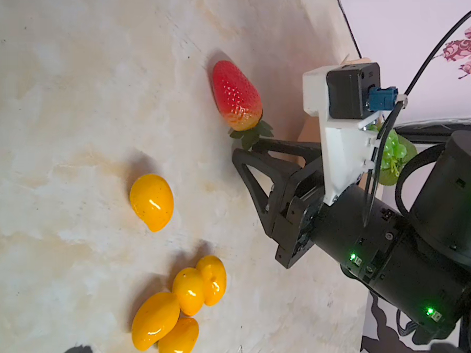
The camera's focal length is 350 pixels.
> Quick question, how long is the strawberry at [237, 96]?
Somewhere around 0.078 m.
